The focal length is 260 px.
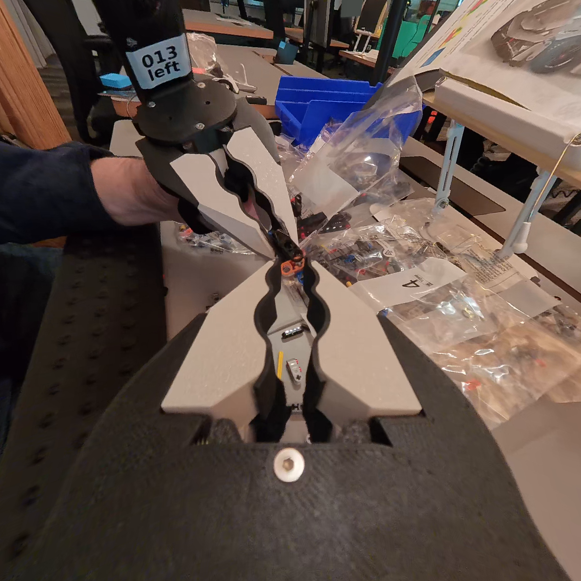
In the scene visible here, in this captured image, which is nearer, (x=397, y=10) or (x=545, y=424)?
(x=545, y=424)

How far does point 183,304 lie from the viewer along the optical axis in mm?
274

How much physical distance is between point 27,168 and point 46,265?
224 mm

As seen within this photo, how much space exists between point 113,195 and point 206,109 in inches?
5.88

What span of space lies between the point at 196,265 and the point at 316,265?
22.9 centimetres

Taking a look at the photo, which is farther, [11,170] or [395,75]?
[395,75]

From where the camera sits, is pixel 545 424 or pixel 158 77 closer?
pixel 158 77

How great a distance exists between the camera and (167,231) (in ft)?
1.15

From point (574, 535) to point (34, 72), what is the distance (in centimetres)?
102.3

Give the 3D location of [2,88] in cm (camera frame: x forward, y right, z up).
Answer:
(44.6, -50.3, 35.3)

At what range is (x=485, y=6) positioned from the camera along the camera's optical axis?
35.5 cm

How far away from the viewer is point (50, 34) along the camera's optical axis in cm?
86.0

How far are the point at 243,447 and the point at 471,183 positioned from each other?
27.67 inches

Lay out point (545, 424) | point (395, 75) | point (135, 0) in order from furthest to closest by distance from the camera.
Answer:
point (395, 75)
point (545, 424)
point (135, 0)

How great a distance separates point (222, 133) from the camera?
185mm

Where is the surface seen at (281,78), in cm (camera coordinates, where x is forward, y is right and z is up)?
(61.9, -2.1, 51.7)

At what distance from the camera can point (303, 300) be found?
11.48 inches

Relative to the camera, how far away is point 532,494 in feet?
0.63

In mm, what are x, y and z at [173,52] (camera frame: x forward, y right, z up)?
(169, -78, 158)

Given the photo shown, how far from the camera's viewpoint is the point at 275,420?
0.683ft

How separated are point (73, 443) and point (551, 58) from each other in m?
0.51

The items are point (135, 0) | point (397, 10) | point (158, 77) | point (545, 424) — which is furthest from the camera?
point (397, 10)

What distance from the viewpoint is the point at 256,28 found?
1.51 meters
